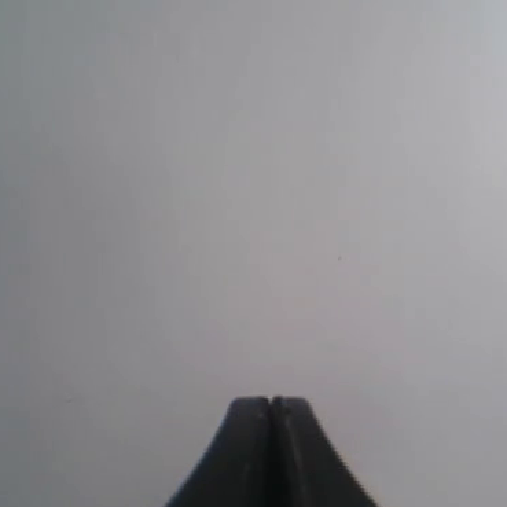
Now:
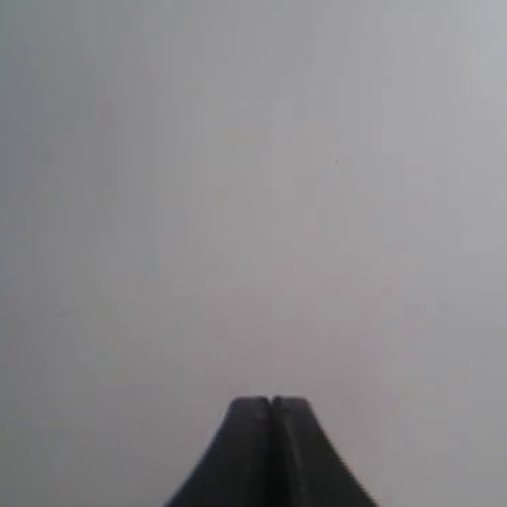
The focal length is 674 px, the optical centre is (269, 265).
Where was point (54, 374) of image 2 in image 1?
[54, 458]
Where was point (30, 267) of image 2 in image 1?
[40, 351]
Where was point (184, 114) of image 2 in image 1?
[197, 209]
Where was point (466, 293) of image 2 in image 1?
[465, 390]
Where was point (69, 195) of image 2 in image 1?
[82, 283]
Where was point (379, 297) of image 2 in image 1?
[379, 391]
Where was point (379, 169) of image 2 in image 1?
[382, 266]
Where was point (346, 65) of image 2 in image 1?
[354, 167]
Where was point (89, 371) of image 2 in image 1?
[89, 457]
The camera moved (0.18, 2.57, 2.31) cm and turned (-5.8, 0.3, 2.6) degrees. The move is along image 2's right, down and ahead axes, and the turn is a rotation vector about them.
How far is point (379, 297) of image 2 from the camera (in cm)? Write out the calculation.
Match in image 1: (379, 391)
Lens distortion: small
Without the rotation = (379, 391) rotated by (5.8, -0.3, -2.6) degrees = (378, 316)
Disparity in y = 316 - 297 = 19 px
Pixels from centre = 316 - 265 = 51 px
Depth = (focal length × move down - pixels from centre × move ahead) / disparity = (674 × 2.57 - 51 × 2.31) / 19 = (1732.18 - 117.81) / 19 = 1614.37 / 19 = 85.0 cm
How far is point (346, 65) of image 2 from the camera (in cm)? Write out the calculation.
Match in image 1: (354, 167)
Lens distortion: small
Without the rotation = (354, 167) rotated by (5.8, -0.3, -2.6) degrees = (346, 92)
Disparity in y = 92 - 65 = 27 px
Pixels from centre = 92 - 265 = -173 px
Depth = (focal length × move down - pixels from centre × move ahead) / disparity = (674 × 2.57 - (-173) × 2.31) / 27 = (1732.18 - (-399.63)) / 27 = 2131.81 / 27 = 79.0 cm
